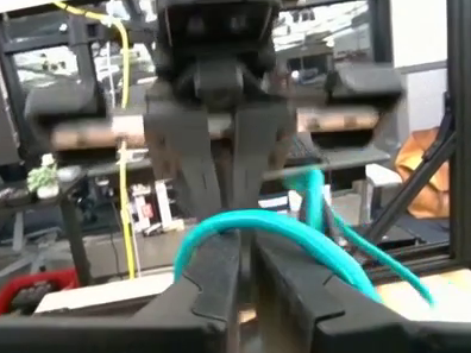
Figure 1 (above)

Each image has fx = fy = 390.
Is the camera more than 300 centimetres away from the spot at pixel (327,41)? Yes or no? yes
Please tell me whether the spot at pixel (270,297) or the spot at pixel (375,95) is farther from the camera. I'd go with the spot at pixel (375,95).
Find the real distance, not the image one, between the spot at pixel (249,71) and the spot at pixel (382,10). Somewhere around 395.9 centimetres.
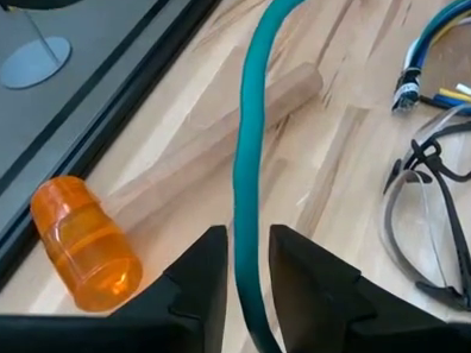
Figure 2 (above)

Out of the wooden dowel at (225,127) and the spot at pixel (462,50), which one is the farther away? The spot at pixel (462,50) sits farther back.
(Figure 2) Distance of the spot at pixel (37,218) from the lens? I'd estimate 26.5 centimetres.
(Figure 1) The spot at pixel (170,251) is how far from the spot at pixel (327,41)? 233.1 centimetres
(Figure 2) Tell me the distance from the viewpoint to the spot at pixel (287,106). Close to 31.7 centimetres.
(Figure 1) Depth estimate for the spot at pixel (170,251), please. 287.0 centimetres or so.
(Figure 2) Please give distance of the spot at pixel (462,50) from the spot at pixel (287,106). My estimate is 15.9 centimetres.
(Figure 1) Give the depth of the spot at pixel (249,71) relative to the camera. About 19.5 centimetres from the camera.
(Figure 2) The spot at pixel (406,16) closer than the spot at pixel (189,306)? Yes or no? no
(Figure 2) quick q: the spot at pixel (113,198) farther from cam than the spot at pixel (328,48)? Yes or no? no
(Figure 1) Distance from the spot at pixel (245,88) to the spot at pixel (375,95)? Around 6.3 centimetres, point to point.
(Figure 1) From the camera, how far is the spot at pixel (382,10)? The spot at pixel (382,10) sits about 362.3 centimetres away.
